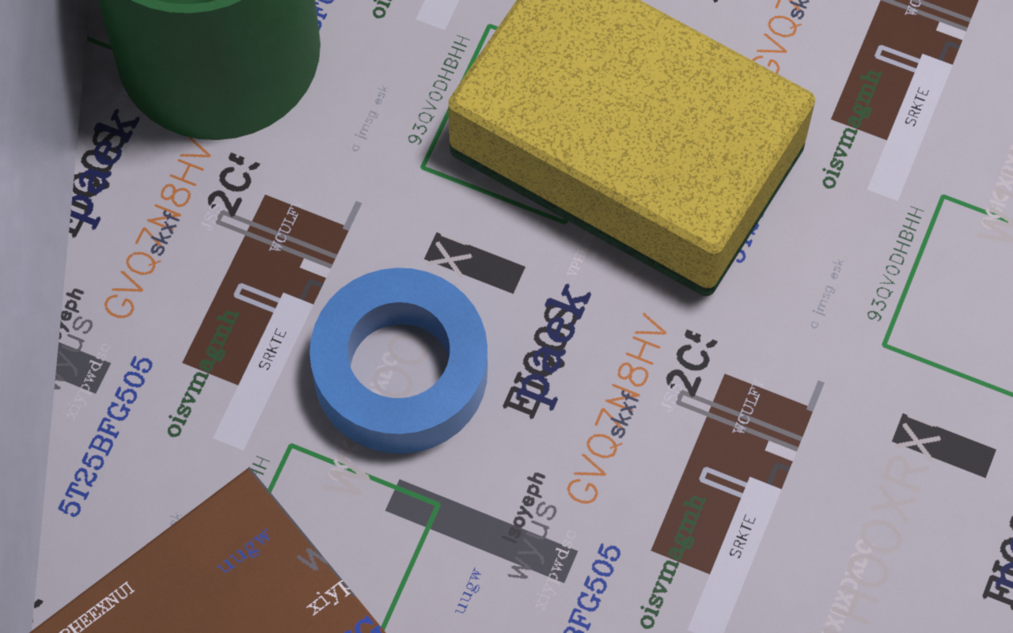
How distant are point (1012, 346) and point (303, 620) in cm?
32.2

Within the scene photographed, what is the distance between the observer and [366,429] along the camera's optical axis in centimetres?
87.1

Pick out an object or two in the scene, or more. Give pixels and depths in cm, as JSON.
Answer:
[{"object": "sponge", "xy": [631, 130], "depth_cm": 88.6}]

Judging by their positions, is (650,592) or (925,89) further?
(925,89)

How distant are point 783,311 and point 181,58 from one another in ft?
0.68

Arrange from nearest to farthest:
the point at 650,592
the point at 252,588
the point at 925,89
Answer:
1. the point at 252,588
2. the point at 650,592
3. the point at 925,89

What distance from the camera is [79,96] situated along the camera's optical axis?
3.048ft

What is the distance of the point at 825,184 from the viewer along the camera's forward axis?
36.30 inches

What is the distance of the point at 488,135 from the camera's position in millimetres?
892

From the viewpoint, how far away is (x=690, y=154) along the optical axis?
88.3 cm

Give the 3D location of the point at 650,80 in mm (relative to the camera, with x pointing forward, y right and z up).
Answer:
(893, 45, 75)

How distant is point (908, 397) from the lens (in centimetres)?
89.5

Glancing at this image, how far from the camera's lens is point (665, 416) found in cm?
89.2

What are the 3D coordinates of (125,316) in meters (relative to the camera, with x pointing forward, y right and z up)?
(0.904, -0.122, 0.000)

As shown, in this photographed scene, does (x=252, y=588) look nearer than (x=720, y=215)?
Yes

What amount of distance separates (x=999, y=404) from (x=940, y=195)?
74 millimetres

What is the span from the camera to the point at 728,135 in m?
0.89

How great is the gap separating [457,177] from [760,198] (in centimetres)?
10.1
